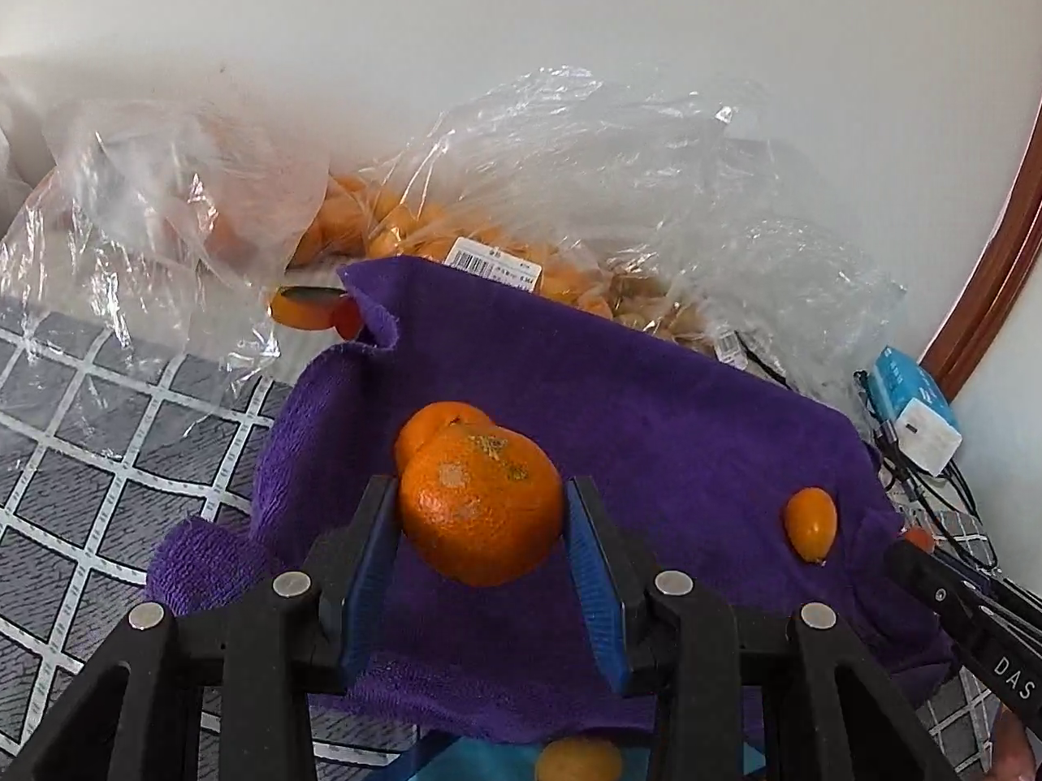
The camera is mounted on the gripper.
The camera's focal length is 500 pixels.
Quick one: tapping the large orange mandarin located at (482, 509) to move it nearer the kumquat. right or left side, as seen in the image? left
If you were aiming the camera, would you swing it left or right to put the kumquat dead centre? right
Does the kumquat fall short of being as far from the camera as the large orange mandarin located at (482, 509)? no
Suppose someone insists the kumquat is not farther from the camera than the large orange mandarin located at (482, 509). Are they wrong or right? wrong
